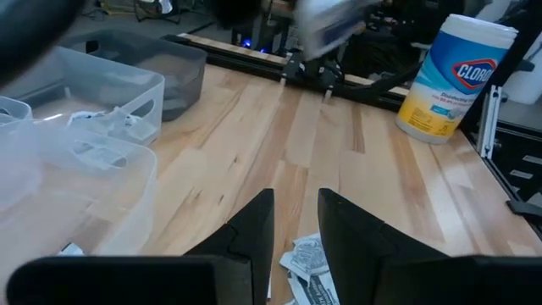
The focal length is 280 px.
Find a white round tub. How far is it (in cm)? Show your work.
Location: (453, 78)
Edge pixels: (425, 59), (479, 92)
Apparent span = √((479 − 425)² + (92 − 59)²) = 63 px
Real span ≈ 10.4 cm
Depth = focal length × real span ÷ apparent span = 280 × 10.4 ÷ 63 = 46.2 cm
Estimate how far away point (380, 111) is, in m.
0.603
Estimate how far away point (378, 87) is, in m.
0.597
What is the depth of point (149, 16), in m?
3.684
